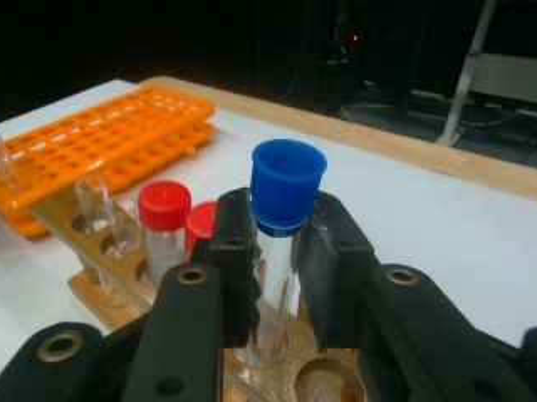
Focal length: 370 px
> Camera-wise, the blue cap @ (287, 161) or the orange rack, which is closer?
The blue cap.
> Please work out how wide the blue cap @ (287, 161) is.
13 millimetres.
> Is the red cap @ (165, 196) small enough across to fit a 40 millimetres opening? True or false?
True.
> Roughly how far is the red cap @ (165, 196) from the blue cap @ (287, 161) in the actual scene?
78 millimetres.
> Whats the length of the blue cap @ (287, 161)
21 millimetres.
